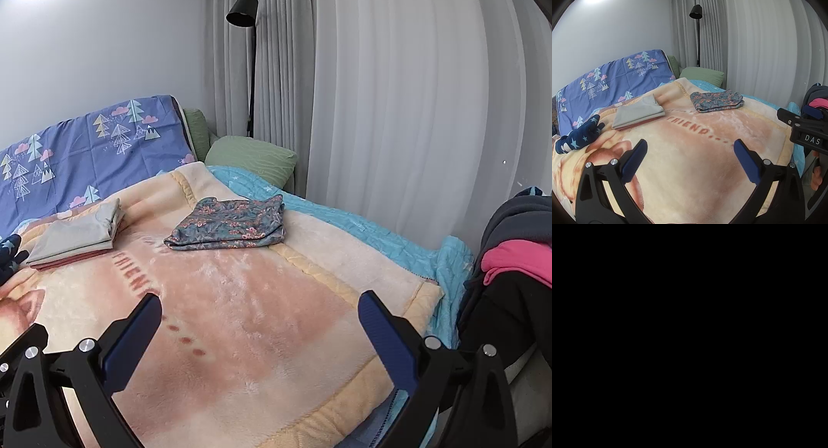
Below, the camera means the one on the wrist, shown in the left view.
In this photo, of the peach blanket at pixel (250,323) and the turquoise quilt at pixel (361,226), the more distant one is the turquoise quilt.
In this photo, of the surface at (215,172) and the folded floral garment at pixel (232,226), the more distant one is the surface at (215,172).
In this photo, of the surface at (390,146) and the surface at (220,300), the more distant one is the surface at (390,146).
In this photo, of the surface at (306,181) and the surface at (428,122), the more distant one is the surface at (306,181).
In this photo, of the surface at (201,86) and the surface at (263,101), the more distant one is the surface at (201,86).
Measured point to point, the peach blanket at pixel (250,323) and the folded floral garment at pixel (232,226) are 18.8 cm apart.
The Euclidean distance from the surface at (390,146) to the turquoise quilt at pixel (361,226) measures 35.5 cm.
